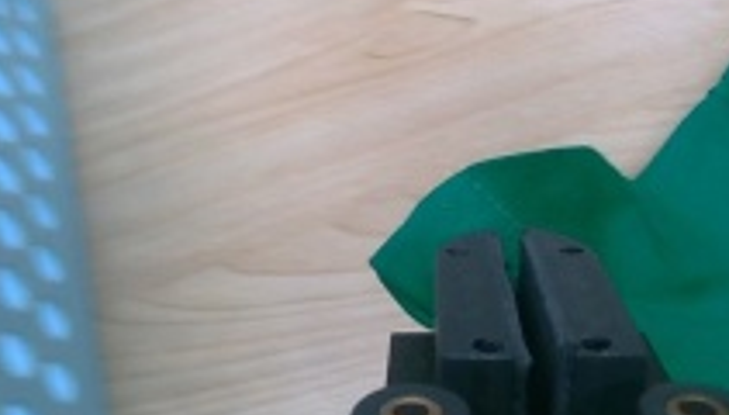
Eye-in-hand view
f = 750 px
distance camera the point at (475, 205)
Roughly is fine. Use a full sentence.
The estimated depth of the point at (475, 205) from the camera is 18cm.

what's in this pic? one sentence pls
A black two-jaw gripper is over a piece of green fabric on a light wood surface, with part of a blue-grey perforated object along the left edge.

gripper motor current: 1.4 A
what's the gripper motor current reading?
The gripper motor current is 1.4 A.

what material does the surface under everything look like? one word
Wood

